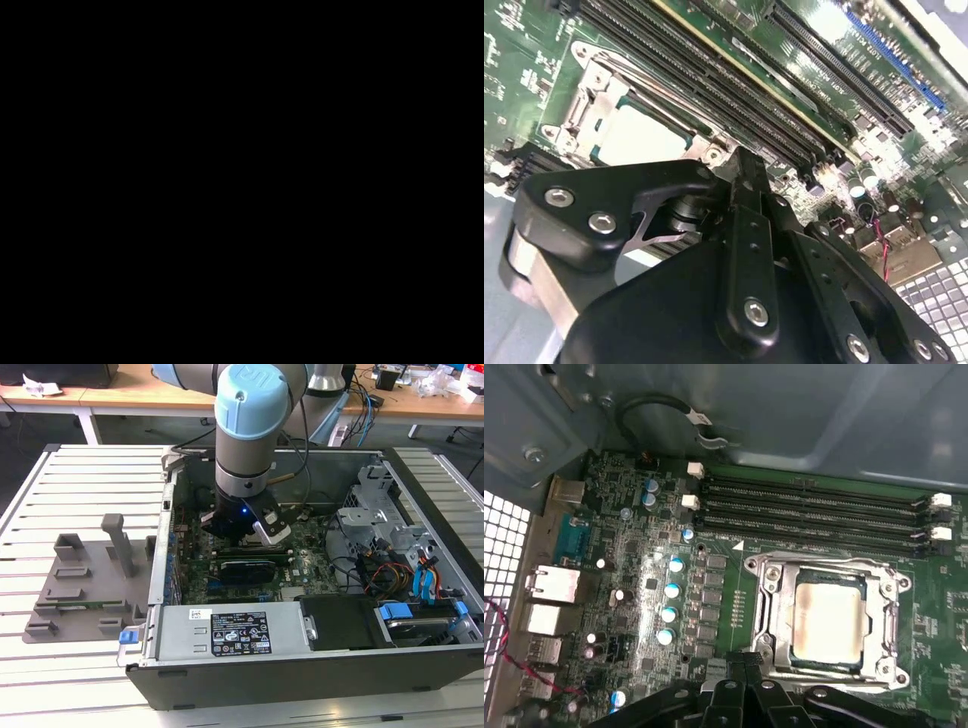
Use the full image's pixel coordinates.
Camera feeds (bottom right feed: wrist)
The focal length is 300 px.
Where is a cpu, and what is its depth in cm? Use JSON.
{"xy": [828, 618], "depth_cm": 17.4}
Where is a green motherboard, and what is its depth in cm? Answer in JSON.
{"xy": [629, 584], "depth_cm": 18.5}
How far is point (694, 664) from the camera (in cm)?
17.7
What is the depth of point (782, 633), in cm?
17.3
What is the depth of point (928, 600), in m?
0.185
